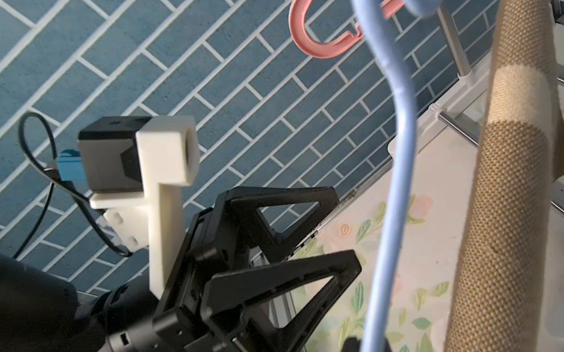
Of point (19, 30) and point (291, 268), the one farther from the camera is point (19, 30).
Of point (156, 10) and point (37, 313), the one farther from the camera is point (156, 10).
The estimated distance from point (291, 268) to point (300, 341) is 4 cm.
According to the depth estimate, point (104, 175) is 19 cm from the camera.
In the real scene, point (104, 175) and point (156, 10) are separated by 33 cm, point to point.
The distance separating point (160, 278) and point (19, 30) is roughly 39 cm.
